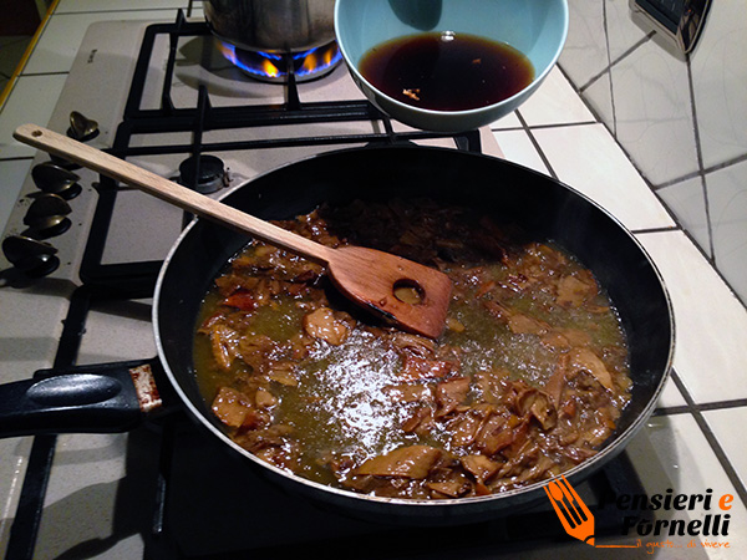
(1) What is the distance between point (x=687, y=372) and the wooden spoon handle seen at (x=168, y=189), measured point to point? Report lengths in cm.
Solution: 37.5 centimeters
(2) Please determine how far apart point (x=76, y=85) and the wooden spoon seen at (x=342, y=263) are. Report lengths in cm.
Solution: 35.8 centimeters
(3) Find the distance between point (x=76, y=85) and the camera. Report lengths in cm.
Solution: 73.2 centimeters
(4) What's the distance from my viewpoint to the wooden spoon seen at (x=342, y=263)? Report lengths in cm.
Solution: 53.9 centimeters
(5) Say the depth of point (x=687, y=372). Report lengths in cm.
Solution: 56.3 centimeters
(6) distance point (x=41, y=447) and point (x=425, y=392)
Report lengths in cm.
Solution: 23.8 centimeters
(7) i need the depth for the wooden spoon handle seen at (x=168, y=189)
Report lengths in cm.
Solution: 49.9 centimeters
